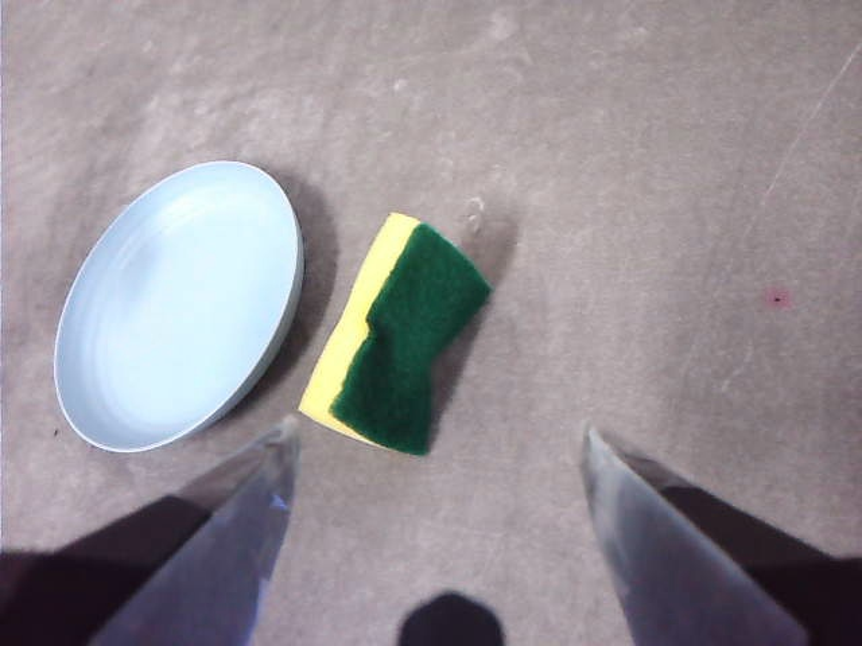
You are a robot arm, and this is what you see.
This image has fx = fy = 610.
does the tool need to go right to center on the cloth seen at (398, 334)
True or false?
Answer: False
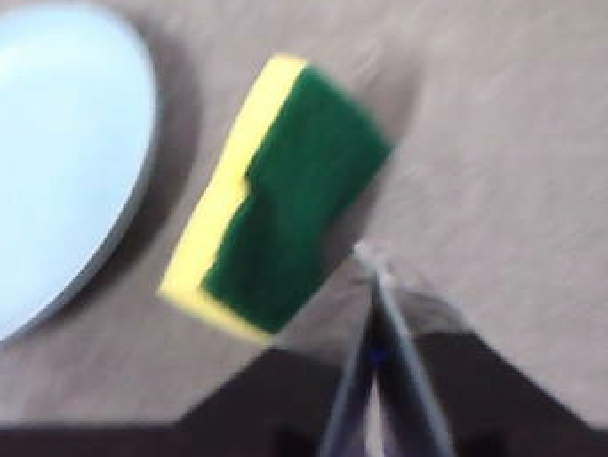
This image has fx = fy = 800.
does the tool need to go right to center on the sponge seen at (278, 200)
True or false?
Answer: False
